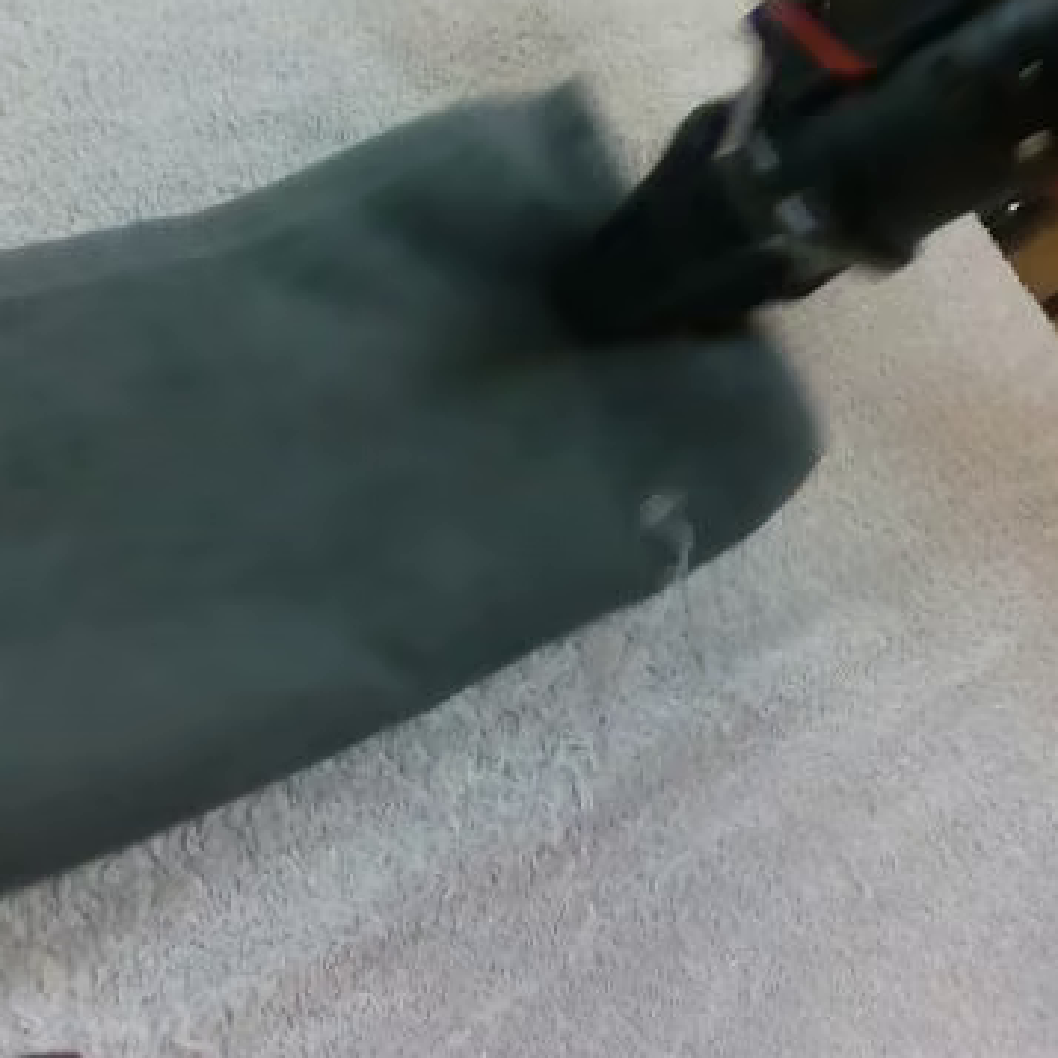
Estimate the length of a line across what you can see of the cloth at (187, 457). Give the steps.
True size ≈ 13.8 cm
Opposite edges: (118, 230), (283, 772)
Size in the image = sqrt((283 - 118)^2 + (772 - 230)^2) = 567 px
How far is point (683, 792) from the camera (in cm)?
46.3
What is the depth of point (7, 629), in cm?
37.2
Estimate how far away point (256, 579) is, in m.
0.413
